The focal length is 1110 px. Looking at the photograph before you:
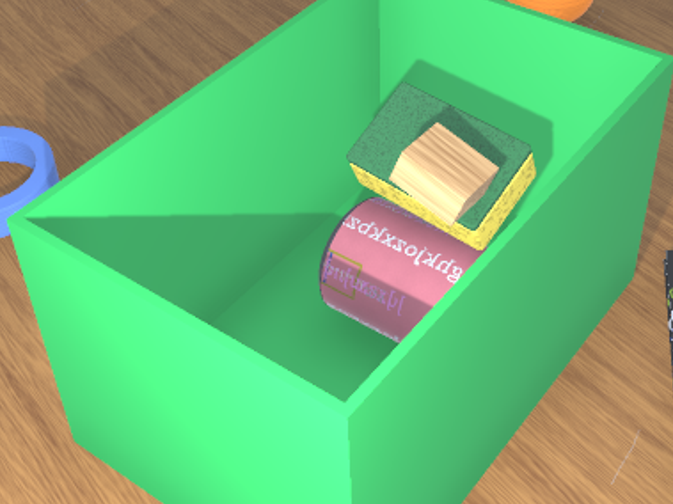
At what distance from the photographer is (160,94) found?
882 millimetres

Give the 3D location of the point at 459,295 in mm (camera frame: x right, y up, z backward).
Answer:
(52, -18, -474)

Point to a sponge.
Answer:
[480, 137]

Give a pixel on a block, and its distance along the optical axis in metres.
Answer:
(443, 173), 0.577 metres

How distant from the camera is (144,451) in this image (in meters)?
0.58

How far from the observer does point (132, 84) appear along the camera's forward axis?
0.89 meters

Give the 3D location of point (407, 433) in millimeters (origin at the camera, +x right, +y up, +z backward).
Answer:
(31, -79, -490)

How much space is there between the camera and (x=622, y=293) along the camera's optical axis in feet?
2.31

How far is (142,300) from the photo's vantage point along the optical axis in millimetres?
480

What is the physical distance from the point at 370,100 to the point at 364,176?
0.11 m

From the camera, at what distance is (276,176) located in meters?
0.69

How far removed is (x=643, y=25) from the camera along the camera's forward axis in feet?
3.05

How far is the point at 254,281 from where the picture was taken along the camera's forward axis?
0.72 m
